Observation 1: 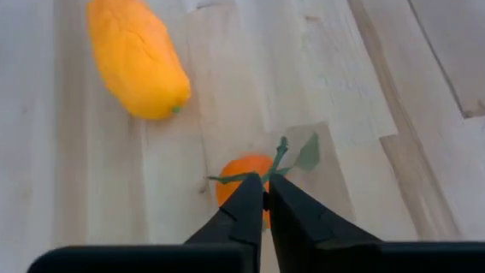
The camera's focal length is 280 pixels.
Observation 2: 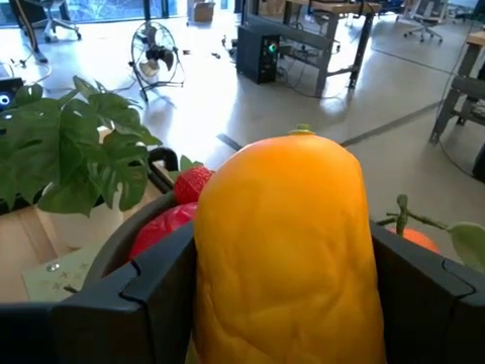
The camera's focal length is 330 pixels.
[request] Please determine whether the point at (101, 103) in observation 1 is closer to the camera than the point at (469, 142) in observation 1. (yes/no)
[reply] No.
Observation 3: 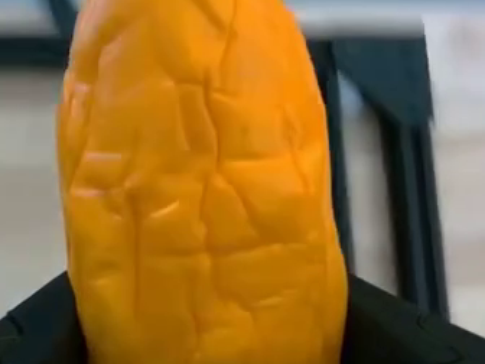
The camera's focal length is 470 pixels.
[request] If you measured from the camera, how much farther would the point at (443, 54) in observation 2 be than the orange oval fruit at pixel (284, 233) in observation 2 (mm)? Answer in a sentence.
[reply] With the orange oval fruit at pixel (284, 233) in observation 2 set to zero depth, the point at (443, 54) in observation 2 sits at 4833 millimeters.
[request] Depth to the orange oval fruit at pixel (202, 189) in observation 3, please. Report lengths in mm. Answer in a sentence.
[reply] The range from the camera to the orange oval fruit at pixel (202, 189) in observation 3 is 70 millimeters.
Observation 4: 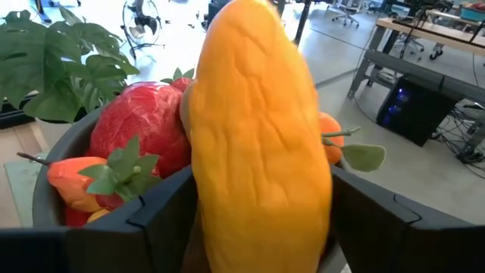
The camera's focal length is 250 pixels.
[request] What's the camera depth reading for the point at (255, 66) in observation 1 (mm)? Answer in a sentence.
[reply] The point at (255, 66) in observation 1 appears at a camera distance of 214 millimeters.
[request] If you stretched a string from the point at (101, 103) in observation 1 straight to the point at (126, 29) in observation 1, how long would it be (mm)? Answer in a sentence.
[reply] The segment joining the point at (101, 103) in observation 1 and the point at (126, 29) in observation 1 has a length of 70 millimeters.
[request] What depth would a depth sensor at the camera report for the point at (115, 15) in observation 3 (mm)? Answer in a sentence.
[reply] The z-distance from the camera to the point at (115, 15) in observation 3 is 69 millimeters.
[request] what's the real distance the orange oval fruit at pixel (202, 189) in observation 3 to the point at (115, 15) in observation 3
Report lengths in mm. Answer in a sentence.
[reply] As the crow flies, the orange oval fruit at pixel (202, 189) in observation 3 to the point at (115, 15) in observation 3 is 29 millimeters.
